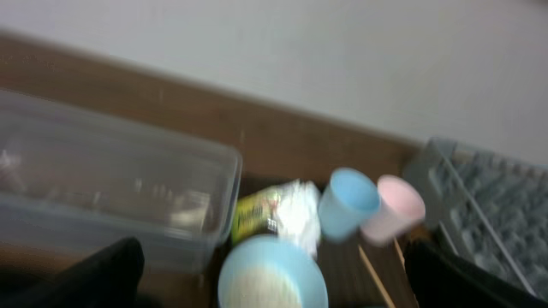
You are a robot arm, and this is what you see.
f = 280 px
1. If the camera image were accidentally flipped horizontally twice, which side of the gripper would the pink cup at (400,215) be on, left or right?
A) left
B) right
B)
2. If the gripper must move toward the pink cup at (400,215), should it shift left or right in this view?
A) right
B) left
A)
